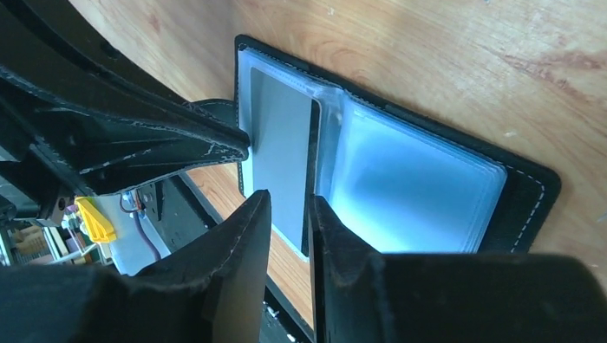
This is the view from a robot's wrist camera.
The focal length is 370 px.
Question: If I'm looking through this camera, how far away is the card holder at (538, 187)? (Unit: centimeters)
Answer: 10.2 centimeters.

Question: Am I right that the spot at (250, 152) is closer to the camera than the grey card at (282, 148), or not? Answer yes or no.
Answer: No.

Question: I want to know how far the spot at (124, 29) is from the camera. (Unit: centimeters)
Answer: 32.4 centimeters.

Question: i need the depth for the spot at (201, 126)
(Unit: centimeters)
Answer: 17.8 centimeters.

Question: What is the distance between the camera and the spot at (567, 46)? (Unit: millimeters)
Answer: 89 millimeters.

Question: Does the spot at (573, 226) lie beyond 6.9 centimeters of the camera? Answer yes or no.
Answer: Yes.

